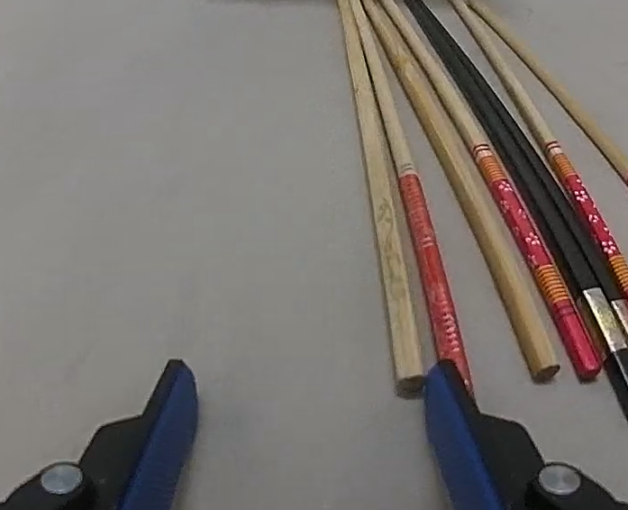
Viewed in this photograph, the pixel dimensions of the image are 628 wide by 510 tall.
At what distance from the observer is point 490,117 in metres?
0.196

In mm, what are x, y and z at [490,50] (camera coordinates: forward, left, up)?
(232, -81, 93)

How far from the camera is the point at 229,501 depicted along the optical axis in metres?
0.109

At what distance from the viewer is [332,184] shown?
174 millimetres

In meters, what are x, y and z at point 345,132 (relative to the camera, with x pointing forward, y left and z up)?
(0.192, -0.011, 0.043)

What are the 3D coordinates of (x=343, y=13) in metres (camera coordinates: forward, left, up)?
(0.254, -0.015, 0.118)

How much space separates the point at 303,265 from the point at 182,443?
62mm

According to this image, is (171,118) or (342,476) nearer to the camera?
(342,476)

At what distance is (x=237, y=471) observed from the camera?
114mm

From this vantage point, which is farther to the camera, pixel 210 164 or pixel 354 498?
pixel 210 164

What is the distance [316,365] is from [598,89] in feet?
0.616

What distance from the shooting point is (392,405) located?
12.5 centimetres

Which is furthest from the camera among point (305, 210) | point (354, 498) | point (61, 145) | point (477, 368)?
point (61, 145)

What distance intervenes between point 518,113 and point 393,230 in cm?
9.0

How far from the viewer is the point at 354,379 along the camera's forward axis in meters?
0.129

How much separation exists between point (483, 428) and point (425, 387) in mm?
29

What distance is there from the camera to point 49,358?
0.428 ft

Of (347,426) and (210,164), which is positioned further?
(210,164)

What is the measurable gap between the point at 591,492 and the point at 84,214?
0.156m

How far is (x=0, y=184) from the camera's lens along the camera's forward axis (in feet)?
0.571

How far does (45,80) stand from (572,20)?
27.9 cm

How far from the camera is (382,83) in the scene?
21.0 cm

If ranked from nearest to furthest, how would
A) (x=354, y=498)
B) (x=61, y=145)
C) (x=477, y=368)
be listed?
(x=354, y=498), (x=477, y=368), (x=61, y=145)
